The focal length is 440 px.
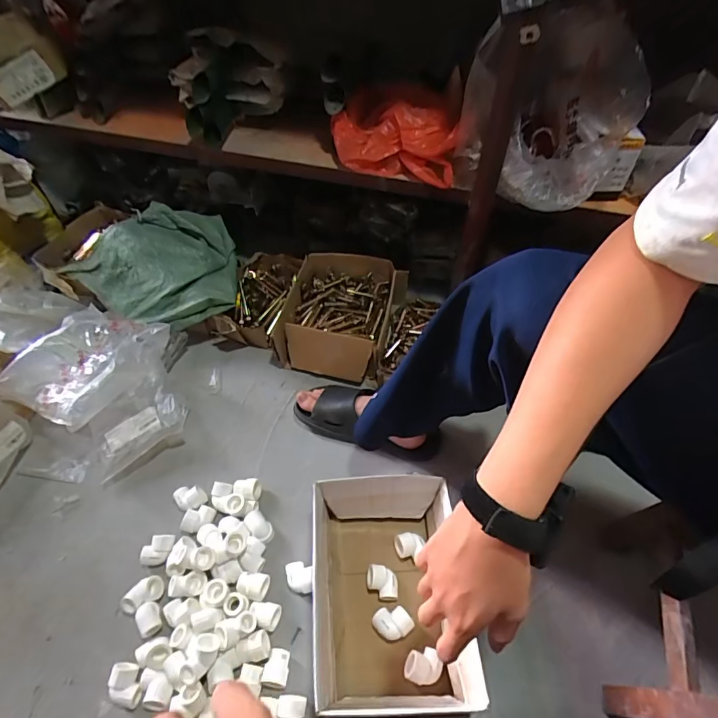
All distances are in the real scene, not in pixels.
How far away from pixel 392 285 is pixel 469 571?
76.1cm

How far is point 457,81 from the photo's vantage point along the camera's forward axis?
2.930 feet

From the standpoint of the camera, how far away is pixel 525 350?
16.14 inches

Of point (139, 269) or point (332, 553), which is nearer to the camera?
point (332, 553)

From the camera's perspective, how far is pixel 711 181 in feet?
0.859

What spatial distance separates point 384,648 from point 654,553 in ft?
1.302

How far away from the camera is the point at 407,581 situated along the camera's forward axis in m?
0.673

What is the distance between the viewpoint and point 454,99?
0.915 m

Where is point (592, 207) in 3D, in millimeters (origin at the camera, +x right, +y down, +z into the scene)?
(410, -265, 772)

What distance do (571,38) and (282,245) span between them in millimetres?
708

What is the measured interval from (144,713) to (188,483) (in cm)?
31.7

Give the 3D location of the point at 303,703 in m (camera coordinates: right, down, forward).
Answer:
(-0.072, 0.445, 0.568)

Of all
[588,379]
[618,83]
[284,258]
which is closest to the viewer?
[588,379]

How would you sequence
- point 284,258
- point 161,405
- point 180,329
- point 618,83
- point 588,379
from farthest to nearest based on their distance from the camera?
point 284,258 → point 180,329 → point 161,405 → point 618,83 → point 588,379

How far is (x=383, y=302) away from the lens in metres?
1.040

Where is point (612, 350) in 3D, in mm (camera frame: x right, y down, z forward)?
(186, -7, 324)

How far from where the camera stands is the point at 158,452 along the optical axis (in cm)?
81.7

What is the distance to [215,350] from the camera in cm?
97.4

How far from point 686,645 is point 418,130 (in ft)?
2.724

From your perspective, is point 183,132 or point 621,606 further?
point 183,132

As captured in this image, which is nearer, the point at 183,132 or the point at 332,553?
the point at 332,553

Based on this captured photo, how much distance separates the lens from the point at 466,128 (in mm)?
747

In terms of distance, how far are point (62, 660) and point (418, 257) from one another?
96.9cm
